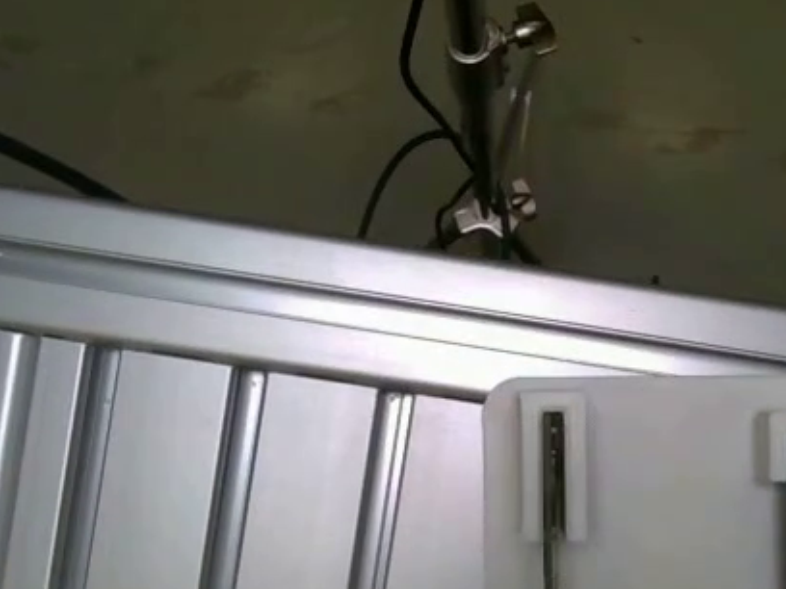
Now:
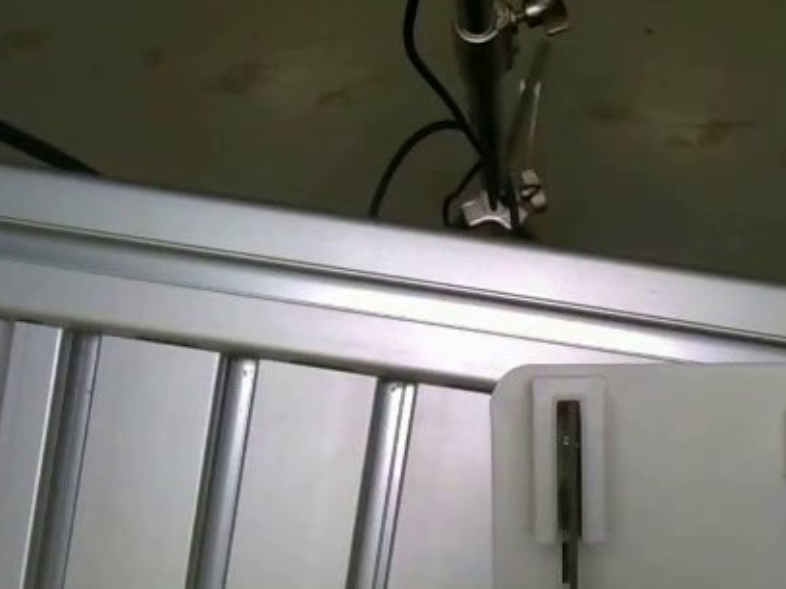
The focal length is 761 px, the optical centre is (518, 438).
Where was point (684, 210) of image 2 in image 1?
[672, 216]
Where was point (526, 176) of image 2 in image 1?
[517, 185]
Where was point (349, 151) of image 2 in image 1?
[342, 157]
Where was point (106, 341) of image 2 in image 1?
[126, 355]
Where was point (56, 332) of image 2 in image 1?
[79, 346]
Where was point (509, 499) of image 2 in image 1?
[499, 501]
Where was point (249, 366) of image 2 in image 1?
[257, 378]
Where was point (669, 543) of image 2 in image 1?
[646, 542]
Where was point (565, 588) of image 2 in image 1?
[548, 583]
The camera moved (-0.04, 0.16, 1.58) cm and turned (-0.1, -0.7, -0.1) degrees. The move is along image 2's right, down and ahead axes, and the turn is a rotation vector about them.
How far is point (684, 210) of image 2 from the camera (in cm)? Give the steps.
Same point in image 1: (672, 216)
Lens distortion: small
Corrected for the turn = (672, 216) rotated by (0.1, 0.7, 0.1) degrees = (682, 214)
Parallax in y = 214 − 210 = 4 px, too small to triangulate
Depth by eye ≈ 105.8 cm
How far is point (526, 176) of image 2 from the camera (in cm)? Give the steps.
Same point in image 1: (517, 185)
Lens distortion: small
Corrected for the turn = (517, 185) rotated by (0.1, 0.7, 0.1) degrees = (527, 184)
Parallax in y = 184 − 176 = 8 px, too small to triangulate
Depth by eye ≈ 66.9 cm
